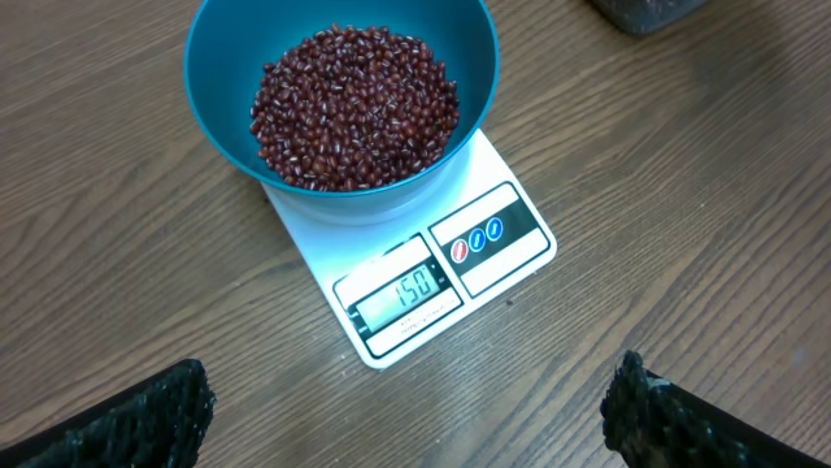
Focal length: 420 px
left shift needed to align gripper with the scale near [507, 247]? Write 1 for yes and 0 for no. 0
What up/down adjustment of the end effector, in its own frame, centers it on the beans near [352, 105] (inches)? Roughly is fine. Up by 1 in.
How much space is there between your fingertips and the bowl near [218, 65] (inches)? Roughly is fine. ~9 in.
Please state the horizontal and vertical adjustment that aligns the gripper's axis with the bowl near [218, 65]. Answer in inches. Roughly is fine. Left by 5 in and up by 2 in.
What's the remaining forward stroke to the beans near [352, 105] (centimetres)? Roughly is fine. ~21 cm.
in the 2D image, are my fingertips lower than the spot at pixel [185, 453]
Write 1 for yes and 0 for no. 0.
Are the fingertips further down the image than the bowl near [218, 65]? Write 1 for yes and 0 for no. 1.
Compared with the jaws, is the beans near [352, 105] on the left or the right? Left.
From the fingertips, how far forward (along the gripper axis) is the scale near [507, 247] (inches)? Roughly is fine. ~7 in.
